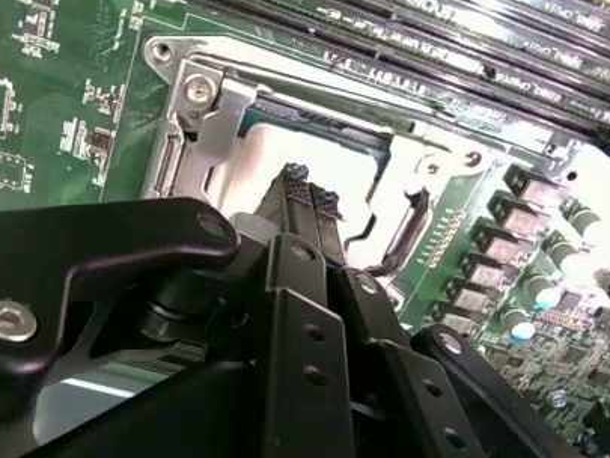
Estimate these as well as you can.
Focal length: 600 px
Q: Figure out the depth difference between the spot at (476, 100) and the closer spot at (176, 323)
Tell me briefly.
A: Close to 6.5 cm.
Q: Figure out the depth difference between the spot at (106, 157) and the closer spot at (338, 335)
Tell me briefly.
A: Close to 7.7 cm.
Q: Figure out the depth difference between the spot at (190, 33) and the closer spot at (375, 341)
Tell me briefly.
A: Close to 5.2 cm.
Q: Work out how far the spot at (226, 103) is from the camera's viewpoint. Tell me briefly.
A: Its depth is about 16.0 cm.
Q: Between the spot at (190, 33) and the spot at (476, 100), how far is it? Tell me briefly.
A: approx 8.0 cm
